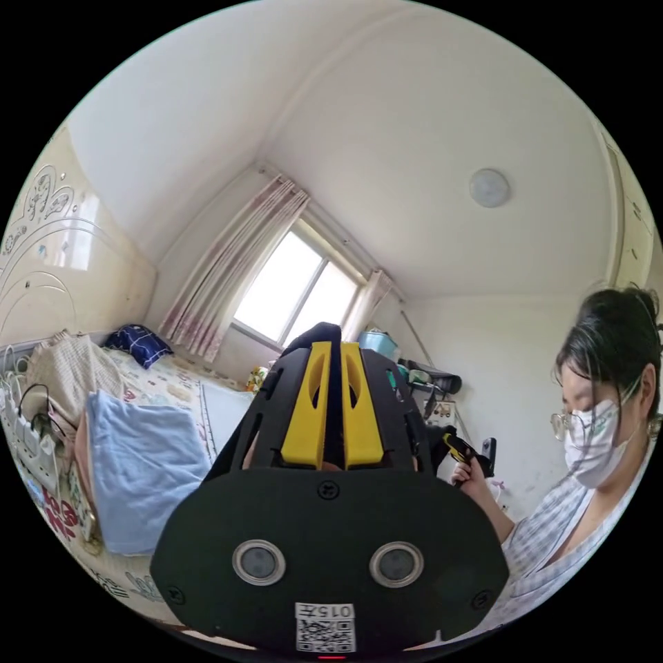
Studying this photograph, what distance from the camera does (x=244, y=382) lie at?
6.768ft

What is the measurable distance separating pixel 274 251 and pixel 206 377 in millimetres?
1684

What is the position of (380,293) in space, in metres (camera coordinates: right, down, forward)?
(0.771, -0.710, 3.060)

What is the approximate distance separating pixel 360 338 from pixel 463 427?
1.87 m

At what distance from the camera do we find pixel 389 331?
335.5 centimetres

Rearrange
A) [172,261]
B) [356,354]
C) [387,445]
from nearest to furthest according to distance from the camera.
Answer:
[387,445] → [356,354] → [172,261]

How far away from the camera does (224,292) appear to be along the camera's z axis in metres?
1.79

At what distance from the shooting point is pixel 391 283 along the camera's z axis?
3124mm

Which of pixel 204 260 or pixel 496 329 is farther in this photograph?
pixel 496 329

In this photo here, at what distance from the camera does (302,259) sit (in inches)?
101.19

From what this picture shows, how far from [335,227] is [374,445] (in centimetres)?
297.1

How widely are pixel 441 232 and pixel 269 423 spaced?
2597mm

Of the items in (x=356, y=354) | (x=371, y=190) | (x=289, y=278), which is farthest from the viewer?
(x=289, y=278)

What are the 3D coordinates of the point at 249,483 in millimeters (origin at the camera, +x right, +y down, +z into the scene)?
(-25, 44, 45)

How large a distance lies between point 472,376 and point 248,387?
2.77 meters

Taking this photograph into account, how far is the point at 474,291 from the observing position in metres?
2.49

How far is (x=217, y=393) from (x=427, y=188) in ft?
8.95

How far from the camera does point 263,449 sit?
6.0 cm

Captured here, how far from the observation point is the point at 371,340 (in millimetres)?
2667

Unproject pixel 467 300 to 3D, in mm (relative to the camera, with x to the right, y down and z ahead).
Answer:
(2195, -610, 2689)

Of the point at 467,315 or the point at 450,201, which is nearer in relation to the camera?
the point at 450,201

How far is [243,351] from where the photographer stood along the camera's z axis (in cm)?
207.7

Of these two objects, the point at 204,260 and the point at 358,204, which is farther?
the point at 358,204
